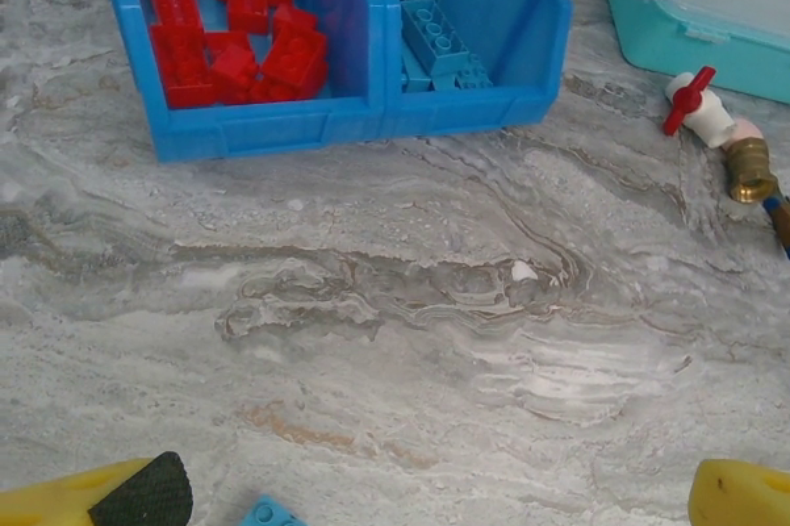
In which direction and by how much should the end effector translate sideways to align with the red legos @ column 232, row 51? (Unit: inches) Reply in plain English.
The side offset from the fingertips to the red legos @ column 232, row 51 works out to 5.9 in left.
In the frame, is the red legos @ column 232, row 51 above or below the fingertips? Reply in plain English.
The red legos @ column 232, row 51 appears above the fingertips in the frame.
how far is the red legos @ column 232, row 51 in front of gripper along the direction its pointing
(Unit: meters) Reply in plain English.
Looking down the gripper's axis, the fingertips are behind the red legos @ column 232, row 51 by 0.346 m.
